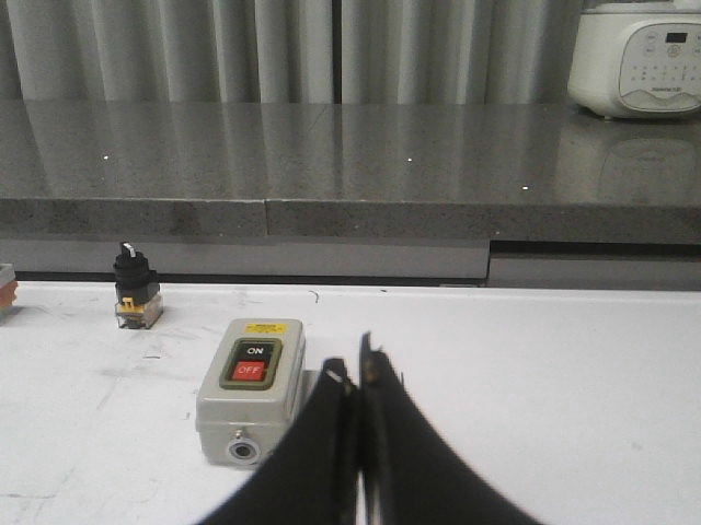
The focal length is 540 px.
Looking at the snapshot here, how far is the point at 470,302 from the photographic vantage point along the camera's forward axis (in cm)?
52.5

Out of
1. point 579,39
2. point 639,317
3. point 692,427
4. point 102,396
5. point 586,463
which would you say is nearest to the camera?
point 586,463

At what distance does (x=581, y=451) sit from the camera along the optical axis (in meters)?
0.348

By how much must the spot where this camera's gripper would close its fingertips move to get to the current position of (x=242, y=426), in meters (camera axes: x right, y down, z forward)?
(-0.066, 0.074, 0.208)

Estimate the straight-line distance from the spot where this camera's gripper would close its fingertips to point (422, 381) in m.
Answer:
0.312

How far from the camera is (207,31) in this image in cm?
108.2

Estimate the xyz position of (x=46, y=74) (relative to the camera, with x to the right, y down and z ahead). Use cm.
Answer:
(-61.5, -35.8, 111.3)

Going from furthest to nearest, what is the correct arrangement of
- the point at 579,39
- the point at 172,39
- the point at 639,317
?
the point at 172,39 > the point at 579,39 > the point at 639,317

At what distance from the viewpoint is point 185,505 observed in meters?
0.312

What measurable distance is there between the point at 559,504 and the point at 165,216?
16.13 inches

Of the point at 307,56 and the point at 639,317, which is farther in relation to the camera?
the point at 307,56

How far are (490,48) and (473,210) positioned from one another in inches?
26.69

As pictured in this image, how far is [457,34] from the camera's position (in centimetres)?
104.5

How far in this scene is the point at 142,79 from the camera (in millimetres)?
1130

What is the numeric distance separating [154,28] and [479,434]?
1.026 meters

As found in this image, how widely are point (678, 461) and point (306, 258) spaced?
1.165 feet

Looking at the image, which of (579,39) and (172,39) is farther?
(172,39)

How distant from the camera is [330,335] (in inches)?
18.67

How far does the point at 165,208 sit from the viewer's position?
1.722ft

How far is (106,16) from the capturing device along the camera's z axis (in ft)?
3.454

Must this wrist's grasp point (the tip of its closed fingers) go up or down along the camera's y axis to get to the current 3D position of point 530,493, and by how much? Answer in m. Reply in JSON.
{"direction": "down", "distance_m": 0.111}

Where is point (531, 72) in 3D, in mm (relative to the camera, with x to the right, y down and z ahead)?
(360, -346, 1059)

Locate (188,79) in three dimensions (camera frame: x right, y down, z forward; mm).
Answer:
(-320, -346, 1098)

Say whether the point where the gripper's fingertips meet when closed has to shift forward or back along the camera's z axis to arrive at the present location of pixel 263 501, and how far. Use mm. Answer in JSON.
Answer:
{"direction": "back", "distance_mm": 51}

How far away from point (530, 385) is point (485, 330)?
0.077m

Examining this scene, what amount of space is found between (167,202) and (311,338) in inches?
7.70
